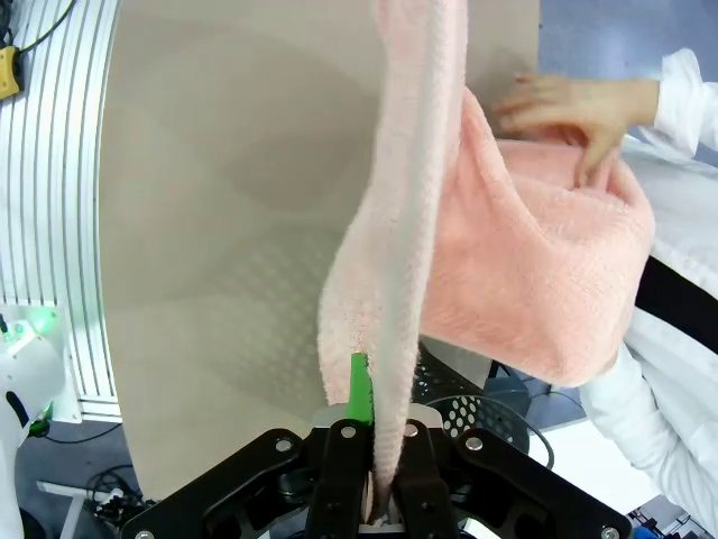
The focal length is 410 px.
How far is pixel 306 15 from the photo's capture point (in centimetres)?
43.4

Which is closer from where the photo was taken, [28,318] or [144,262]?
[144,262]

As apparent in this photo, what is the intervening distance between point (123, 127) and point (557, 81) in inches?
21.41

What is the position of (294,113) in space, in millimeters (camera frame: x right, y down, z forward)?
(-82, -198, 469)

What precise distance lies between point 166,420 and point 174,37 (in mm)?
528

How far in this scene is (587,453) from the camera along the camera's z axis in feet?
2.86

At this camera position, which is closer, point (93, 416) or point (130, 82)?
point (130, 82)

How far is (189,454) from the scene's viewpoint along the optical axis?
557 millimetres

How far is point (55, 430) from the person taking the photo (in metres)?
1.35

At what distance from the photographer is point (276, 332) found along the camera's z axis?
54.2 centimetres

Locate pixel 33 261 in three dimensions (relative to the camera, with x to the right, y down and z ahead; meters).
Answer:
(-0.561, -0.024, 0.533)

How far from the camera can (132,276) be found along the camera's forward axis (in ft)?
1.54

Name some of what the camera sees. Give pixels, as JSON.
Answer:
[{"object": "towel", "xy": [527, 258]}]

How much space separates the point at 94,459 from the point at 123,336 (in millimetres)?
1511

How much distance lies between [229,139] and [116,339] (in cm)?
30.8

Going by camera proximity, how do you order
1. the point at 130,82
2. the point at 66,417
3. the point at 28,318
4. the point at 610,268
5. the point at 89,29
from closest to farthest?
1. the point at 610,268
2. the point at 130,82
3. the point at 89,29
4. the point at 28,318
5. the point at 66,417

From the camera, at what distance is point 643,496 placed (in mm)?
1137

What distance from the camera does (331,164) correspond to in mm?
499
